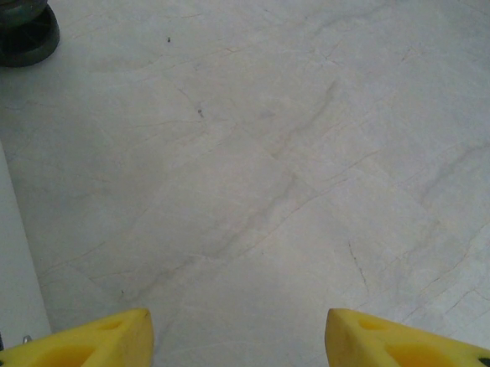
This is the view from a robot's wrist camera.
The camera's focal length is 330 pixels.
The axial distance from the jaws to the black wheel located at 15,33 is 0.160 meters.
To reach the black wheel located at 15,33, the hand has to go left.
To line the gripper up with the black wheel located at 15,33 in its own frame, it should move 0.138 meters to the left and 0.078 meters up.
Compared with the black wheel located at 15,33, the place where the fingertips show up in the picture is lower.
